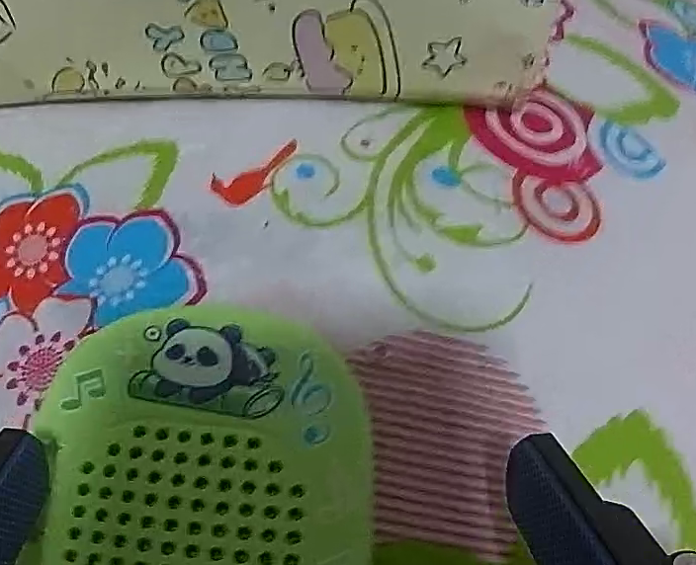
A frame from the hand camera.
### Not the pixel distance, the real one: how far is the point at 150,78 from the green panda speaker at 201,524?
Straight line: 13.8 cm.

### Find the depth of the point at 272,333.
The depth is 13.5 cm.

### Quick one: the green panda speaker at 201,524 or the point at 304,9, which is farther out from the camera?
The point at 304,9 is the more distant one.

### Checking: how far is the point at 235,166 from the point at 272,333?
It comes to 6.3 cm.

### How far back from the lens is the point at 150,78?
I'd estimate 18.0 cm.

